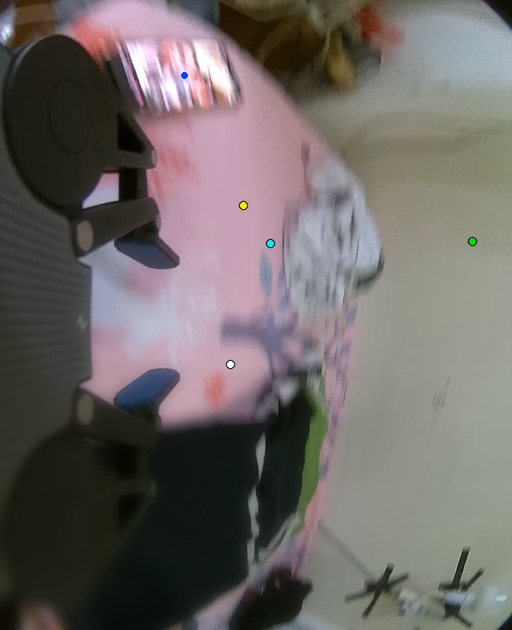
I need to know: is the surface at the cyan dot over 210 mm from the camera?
Yes.
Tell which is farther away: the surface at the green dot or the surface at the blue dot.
The surface at the green dot.
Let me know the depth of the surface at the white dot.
301 mm.
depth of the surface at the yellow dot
287 mm.
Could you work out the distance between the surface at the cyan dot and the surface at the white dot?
147 mm.
